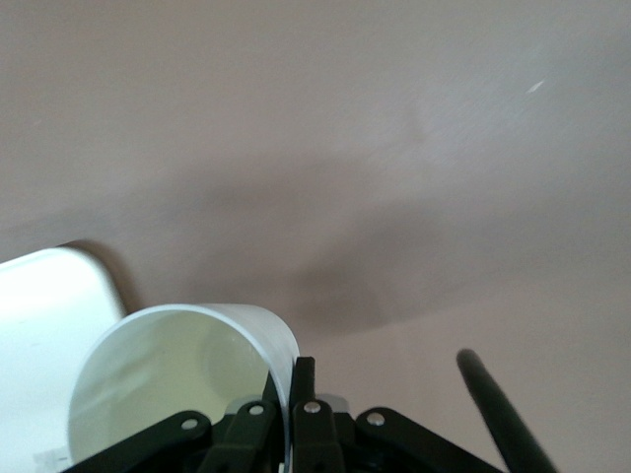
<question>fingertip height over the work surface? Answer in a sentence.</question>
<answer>I'd estimate 99 millimetres.</answer>
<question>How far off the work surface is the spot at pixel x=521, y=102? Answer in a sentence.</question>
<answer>It's 0 millimetres up.</answer>
